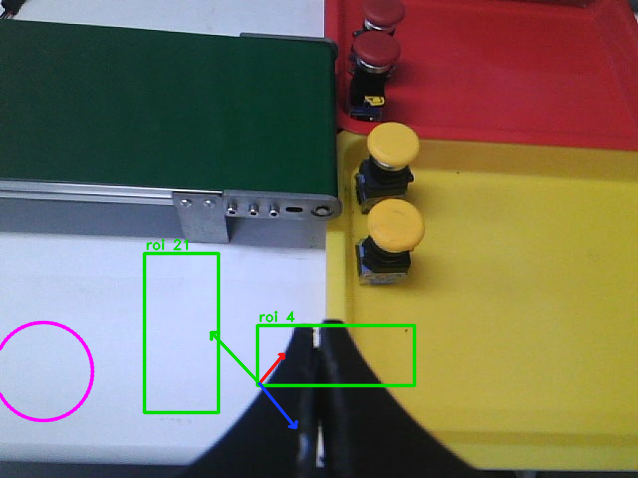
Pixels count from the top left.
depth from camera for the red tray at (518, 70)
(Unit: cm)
50 cm.
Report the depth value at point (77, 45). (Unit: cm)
38 cm.
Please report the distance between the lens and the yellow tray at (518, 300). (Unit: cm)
38 cm.
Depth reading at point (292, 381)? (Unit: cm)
9 cm.
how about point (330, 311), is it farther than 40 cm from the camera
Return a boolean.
False
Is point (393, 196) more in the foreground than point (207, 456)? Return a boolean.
False
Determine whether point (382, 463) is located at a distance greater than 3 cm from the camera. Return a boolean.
True
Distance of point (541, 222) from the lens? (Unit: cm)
41 cm.
